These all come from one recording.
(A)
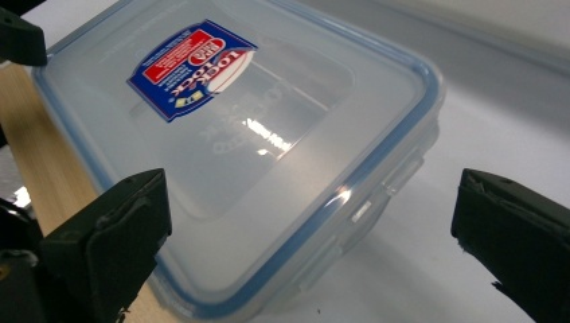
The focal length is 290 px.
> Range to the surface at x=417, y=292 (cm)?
That's 13.4 cm.
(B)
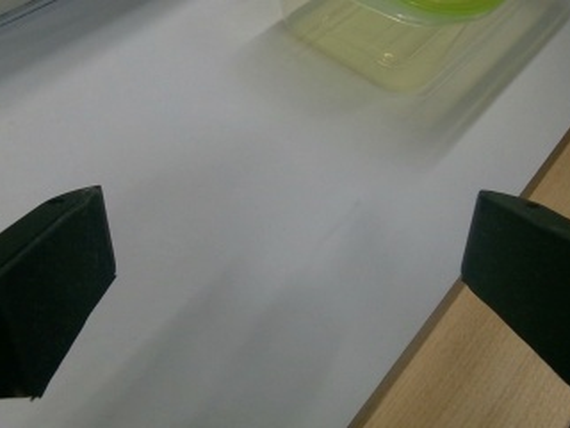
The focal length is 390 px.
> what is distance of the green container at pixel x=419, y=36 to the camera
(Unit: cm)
21.3 cm or so.
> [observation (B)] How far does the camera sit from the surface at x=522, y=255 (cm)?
Somewhere near 8.0 cm.
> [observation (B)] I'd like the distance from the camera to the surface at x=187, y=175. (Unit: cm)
Roughly 15.9 cm.
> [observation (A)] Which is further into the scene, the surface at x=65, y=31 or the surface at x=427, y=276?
The surface at x=65, y=31 is the more distant one.
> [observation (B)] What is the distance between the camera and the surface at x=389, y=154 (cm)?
Around 17.1 cm.
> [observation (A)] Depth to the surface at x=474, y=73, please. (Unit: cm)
Somewhere near 18.3 cm.
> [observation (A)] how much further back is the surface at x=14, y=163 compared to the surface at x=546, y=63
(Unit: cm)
10.3 cm, approximately.
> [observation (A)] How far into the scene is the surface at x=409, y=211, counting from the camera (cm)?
Close to 15.2 cm.
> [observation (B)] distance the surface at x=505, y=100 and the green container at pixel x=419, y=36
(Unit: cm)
Looks like 5.7 cm.
